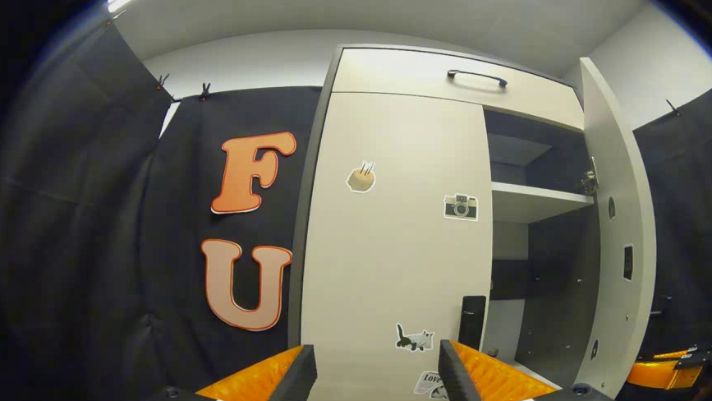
Checking: how far is the white shelf at pixel (536, 202) from my camera right now, in centimeters? A rough figure will do. Write numbers in words.

Forty centimetres

Please tell me the depth of pixel (231, 309) as seen from the camera. (Unit: centimeters) A rough figure will do. Write numbers in words.

Seventy-three centimetres

Pixel (371, 163) or pixel (500, 249), farther from camera?

Pixel (500, 249)

